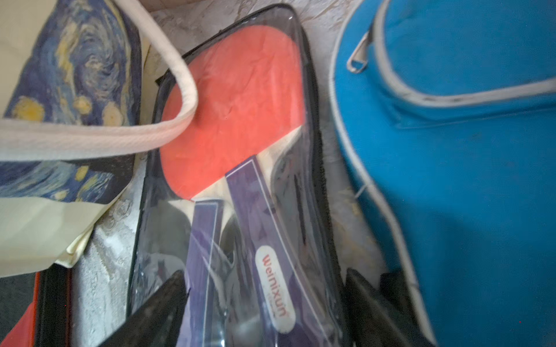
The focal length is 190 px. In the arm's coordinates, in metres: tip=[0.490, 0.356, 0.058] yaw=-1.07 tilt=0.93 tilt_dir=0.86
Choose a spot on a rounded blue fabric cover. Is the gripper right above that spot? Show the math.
Rounded blue fabric cover: at (451, 180)
Where the gripper would land: (280, 280)
Offset right in the image ≈ 0.081 m
Offset up in the image ≈ 0.039 m
Image right, in the arm's axes = (cos(yaw), sin(yaw)) = (cos(-1.07), sin(-1.07)) = (0.480, -0.877)
Image up, in the arm's axes = (-sin(yaw), cos(yaw)) = (0.877, 0.480)
Move = offset right * image right + offset up * image up = 0.081 * (0.480, -0.877) + 0.039 * (0.877, 0.480) = (0.073, -0.052) m
Goal = tip + move = (0.490, 0.356) + (0.073, -0.052) = (0.563, 0.304) m
Distance to move = sqrt(0.073^2 + (-0.052)^2) = 0.090 m
Lined up (within 0.02 m)? 0.090 >= 0.02, so no
